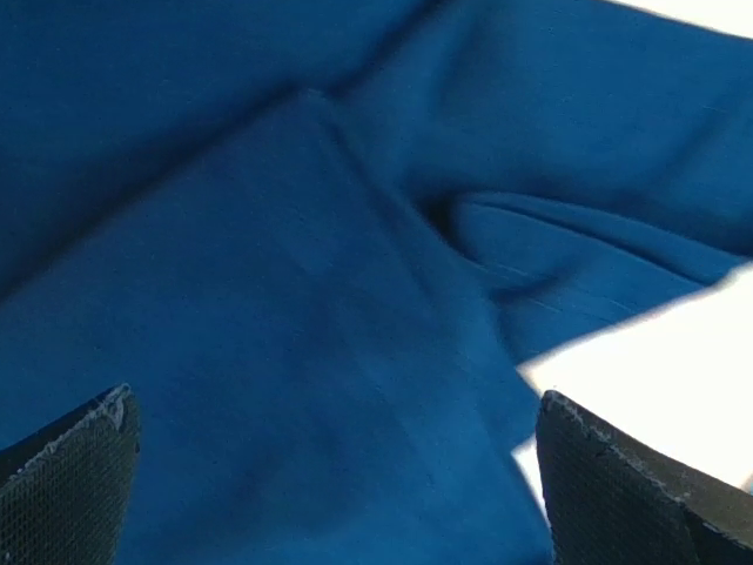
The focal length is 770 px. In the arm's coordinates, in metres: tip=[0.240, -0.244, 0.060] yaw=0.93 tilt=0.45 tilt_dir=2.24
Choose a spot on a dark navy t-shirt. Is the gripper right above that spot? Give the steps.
Dark navy t-shirt: pixel (173, 138)
Going straight down, the gripper lands at: (317, 328)
Gap right in the picture: about -0.031 m
Gap up in the picture: about 0.044 m
Picture right, in the arm's axes = (cos(yaw), sin(yaw)) = (cos(0.93), sin(0.93)) = (0.598, 0.802)
Picture up, in the arm's axes = (-sin(yaw), cos(yaw)) = (-0.802, 0.598)
Move = gap right * picture right + gap up * picture up = -0.031 * (0.598, 0.802) + 0.044 * (-0.802, 0.598) = (-0.054, 0.001) m
New position = tip + move = (0.240, -0.244) + (-0.054, 0.001) = (0.186, -0.243) m
Length of the move = sqrt((-0.054)^2 + 0.001^2) = 0.054 m
Lined up (within 0.02 m)? 0.054 >= 0.02, so no
